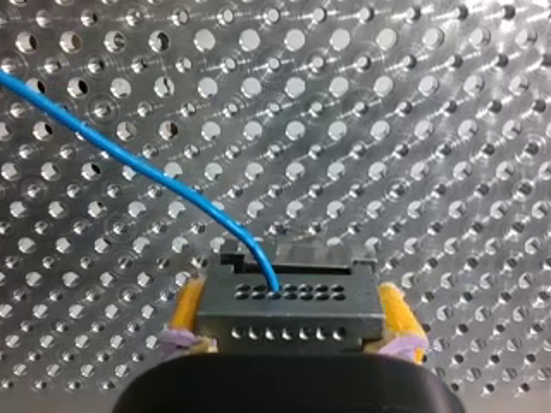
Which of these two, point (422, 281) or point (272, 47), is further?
point (422, 281)

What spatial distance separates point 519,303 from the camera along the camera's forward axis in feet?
0.88

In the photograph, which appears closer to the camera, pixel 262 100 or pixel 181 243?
pixel 262 100

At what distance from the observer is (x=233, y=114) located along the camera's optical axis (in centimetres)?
24.0

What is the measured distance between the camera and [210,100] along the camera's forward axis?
0.776 feet

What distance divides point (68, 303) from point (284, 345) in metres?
0.18

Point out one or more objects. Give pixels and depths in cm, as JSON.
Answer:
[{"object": "dark grey connector", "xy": [288, 303], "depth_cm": 13.9}, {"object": "perforated table", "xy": [476, 129], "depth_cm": 23.6}]

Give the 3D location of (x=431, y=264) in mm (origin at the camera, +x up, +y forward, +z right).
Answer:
(-30, 264, 80)

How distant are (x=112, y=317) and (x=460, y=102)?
0.21m

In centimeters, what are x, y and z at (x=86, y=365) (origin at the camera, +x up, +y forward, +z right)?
(-9.1, 29.5, -10.7)

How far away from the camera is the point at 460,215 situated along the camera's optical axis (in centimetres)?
25.2

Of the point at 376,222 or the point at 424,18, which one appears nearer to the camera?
the point at 424,18

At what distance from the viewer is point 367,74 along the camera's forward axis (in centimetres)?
23.0

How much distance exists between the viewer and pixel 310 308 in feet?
0.45

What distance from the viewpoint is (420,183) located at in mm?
246

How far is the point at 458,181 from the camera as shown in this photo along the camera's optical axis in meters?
0.24

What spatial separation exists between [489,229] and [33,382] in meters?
0.26

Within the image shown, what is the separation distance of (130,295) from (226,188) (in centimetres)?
8.2
